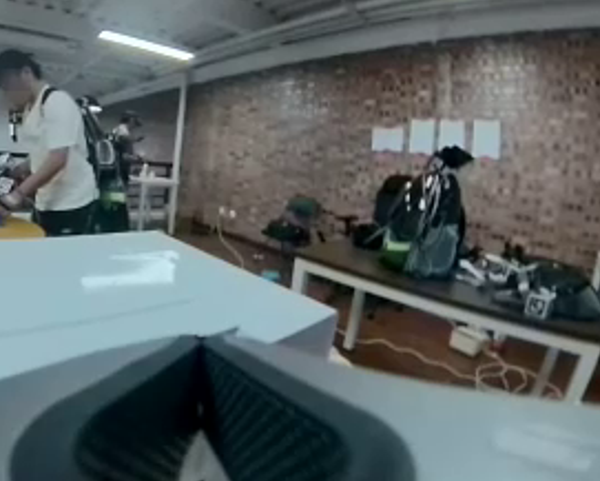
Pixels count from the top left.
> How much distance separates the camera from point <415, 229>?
about 1.22 meters
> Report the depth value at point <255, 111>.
about 3.78 meters
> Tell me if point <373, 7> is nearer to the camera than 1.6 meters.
no
